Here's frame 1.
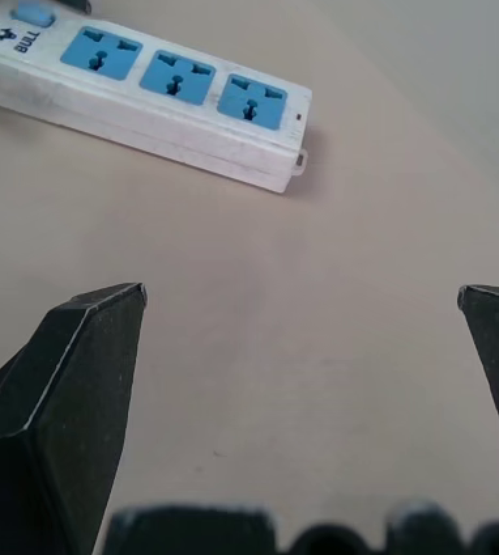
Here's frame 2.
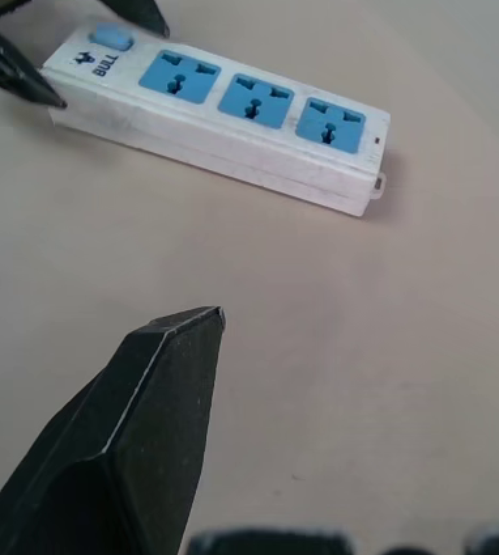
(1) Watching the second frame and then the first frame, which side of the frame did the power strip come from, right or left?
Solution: Right
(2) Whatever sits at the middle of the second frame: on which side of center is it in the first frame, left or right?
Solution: Left
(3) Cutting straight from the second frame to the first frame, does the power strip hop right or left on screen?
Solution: Left
